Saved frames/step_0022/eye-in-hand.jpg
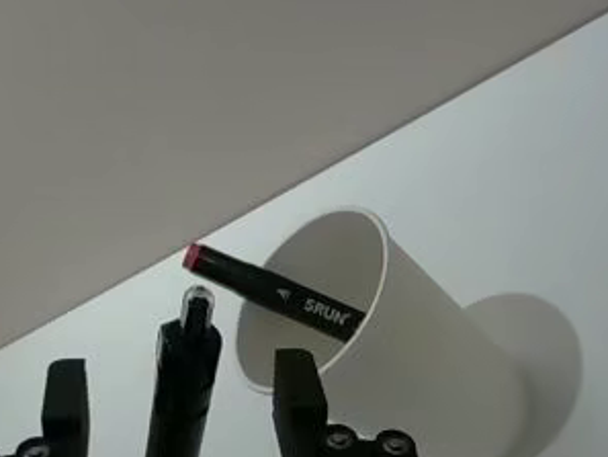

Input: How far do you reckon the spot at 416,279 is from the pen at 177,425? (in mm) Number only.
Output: 191
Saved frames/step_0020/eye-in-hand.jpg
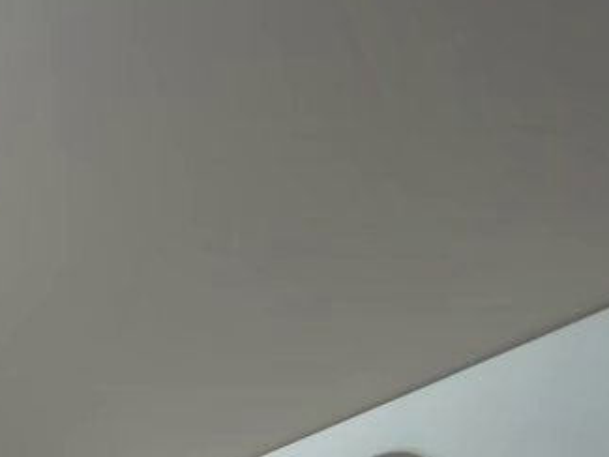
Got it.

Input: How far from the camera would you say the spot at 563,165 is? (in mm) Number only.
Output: 470
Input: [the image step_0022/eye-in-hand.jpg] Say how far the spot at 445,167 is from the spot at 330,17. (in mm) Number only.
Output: 118
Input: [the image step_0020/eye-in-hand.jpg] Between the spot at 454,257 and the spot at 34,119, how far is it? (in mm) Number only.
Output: 309
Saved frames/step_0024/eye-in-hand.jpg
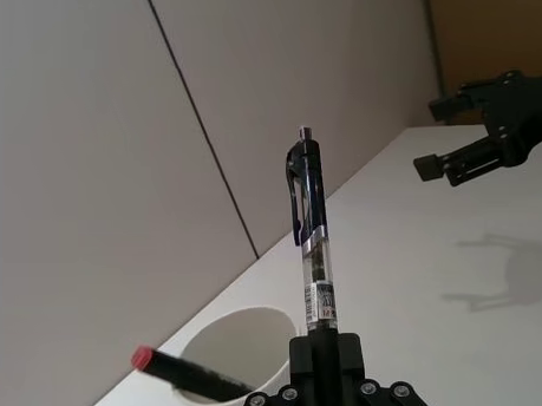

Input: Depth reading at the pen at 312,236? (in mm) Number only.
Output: 180
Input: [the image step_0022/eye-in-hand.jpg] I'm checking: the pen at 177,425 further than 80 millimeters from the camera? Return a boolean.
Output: True
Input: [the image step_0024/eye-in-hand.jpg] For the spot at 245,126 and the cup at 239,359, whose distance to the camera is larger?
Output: spot at 245,126
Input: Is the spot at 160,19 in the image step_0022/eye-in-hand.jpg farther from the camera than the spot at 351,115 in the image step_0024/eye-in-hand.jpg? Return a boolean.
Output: False
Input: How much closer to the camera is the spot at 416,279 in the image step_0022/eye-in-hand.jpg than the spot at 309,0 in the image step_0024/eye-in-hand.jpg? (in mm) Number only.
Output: 322
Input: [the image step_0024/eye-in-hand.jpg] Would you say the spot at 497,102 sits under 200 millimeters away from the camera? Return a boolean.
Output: False
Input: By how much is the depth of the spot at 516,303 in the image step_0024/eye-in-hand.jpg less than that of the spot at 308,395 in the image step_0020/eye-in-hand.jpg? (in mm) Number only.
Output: 220
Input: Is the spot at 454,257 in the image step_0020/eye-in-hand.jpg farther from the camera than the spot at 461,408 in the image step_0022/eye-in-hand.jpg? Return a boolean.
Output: True
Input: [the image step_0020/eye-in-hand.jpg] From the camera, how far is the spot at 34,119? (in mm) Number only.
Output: 516
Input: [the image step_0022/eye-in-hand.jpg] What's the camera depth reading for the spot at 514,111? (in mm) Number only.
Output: 505
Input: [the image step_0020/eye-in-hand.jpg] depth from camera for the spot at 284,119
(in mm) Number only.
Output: 484
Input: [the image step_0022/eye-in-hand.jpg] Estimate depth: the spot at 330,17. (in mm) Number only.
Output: 510
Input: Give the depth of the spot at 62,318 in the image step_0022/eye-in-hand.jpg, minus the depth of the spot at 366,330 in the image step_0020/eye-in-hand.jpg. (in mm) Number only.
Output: 235
